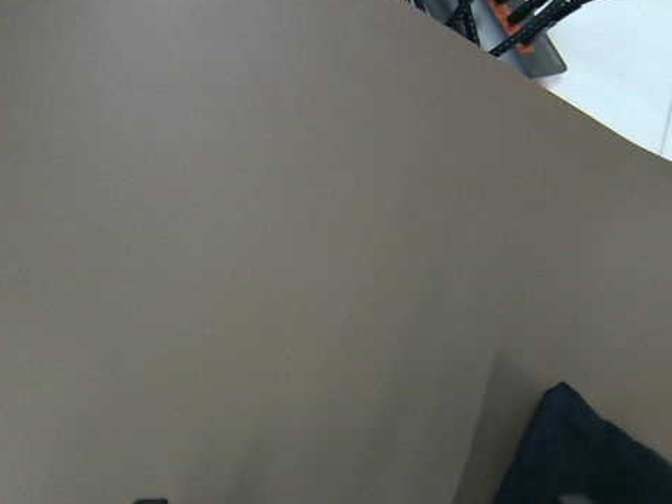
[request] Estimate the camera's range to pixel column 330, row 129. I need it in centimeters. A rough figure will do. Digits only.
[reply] 29
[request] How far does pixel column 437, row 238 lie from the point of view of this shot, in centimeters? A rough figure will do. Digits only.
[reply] 29
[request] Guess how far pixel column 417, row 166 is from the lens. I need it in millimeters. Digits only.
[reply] 299
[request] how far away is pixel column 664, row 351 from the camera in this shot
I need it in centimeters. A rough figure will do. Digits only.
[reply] 32
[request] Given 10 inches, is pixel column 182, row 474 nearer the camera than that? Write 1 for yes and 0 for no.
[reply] 1
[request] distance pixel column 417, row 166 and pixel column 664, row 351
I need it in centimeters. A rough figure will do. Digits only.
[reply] 15
